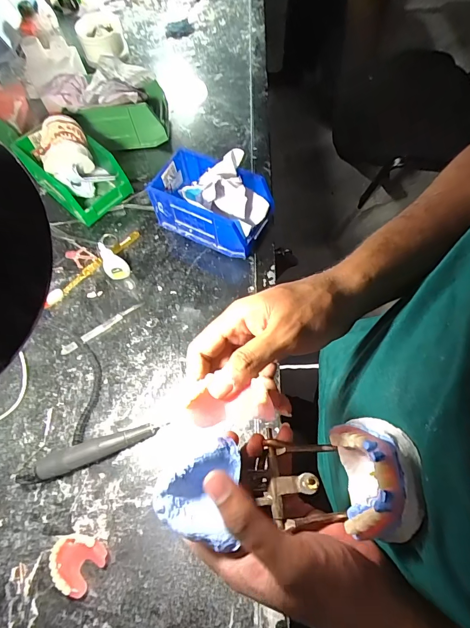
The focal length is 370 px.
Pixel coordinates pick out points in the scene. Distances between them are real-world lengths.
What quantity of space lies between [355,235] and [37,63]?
4.102 ft

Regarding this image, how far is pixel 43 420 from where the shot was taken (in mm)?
502

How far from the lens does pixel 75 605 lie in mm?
416

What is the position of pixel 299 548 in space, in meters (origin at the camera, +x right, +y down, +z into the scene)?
(0.035, 0.126, 0.198)

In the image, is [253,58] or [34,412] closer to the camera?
[34,412]

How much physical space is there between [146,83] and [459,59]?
2.055 meters

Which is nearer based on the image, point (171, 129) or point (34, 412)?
point (34, 412)

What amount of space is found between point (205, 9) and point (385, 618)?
3.701 feet

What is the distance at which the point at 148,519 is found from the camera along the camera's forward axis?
44.7 centimetres

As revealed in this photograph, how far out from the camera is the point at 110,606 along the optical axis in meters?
0.414

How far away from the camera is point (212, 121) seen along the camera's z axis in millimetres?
718

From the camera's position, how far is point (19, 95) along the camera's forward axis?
714 mm

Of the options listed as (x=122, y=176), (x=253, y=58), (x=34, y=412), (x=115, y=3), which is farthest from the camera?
(x=115, y=3)

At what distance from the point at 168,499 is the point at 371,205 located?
4.235 ft

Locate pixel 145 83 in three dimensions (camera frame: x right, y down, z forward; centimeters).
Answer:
(-16.2, -41.8, 66.9)

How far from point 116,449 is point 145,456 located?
0.123 ft

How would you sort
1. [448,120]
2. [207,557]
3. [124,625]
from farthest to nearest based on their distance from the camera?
[448,120] → [124,625] → [207,557]

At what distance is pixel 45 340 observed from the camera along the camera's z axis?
21.63 inches

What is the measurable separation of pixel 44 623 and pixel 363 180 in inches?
68.42

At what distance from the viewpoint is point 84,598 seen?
0.416 metres

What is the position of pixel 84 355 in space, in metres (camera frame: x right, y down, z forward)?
(-0.218, 0.060, 0.532)

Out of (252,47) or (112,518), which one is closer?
(112,518)

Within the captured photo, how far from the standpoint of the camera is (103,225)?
0.627 m
